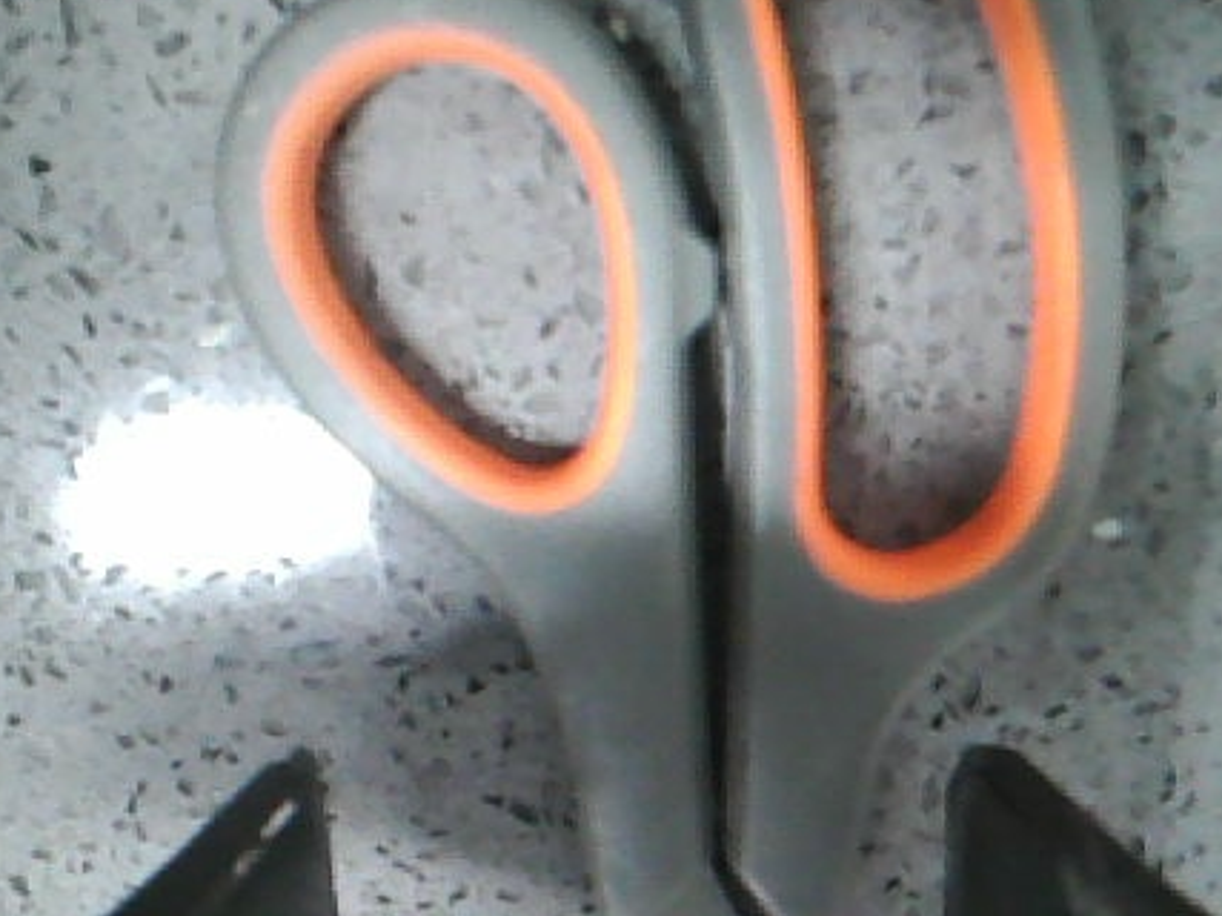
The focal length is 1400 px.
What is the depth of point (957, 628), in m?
0.127
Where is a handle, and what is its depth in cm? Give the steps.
Position in the image: (839, 619)
Edges: (742, 390), (1117, 370)
Size in the image = sqrt((1117 - 742)^2 + (390 - 370)^2) = 376 px
Real size: about 3.3 cm
Depth = focal length * real size / size in the image = 1400 * 3.3 / 376 = 12.3 cm
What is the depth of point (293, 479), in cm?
13.7
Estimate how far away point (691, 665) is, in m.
0.129
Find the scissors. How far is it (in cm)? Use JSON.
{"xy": [725, 722], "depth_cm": 13.3}
